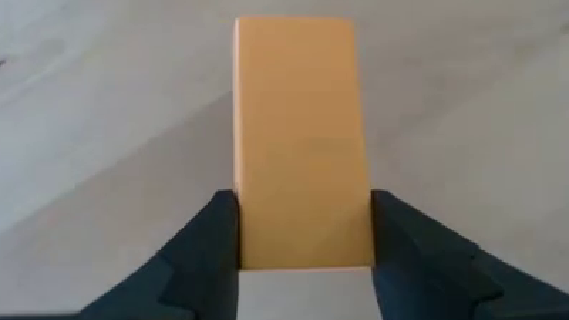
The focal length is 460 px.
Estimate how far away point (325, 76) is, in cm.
10.9
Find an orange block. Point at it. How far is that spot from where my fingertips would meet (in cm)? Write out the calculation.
Where the fingertips would meet: at (306, 220), depth ~ 10.9 cm
Orange block: at (295, 128), depth ~ 10.4 cm
Ahead = object depth - fingertip depth = 10.4 - 10.9 = -0.5 cm
Right of the fingertips ~ -0.3 cm
Down from the fingertips ~ -2.1 cm
Distance = sqrt(ahead**2 + right**2 + down**2) = sqrt((-0.5)**2 + (-0.3)**2 + (-2.1)**2) = 2.2 cm
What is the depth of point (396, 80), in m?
0.170
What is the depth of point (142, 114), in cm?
18.8
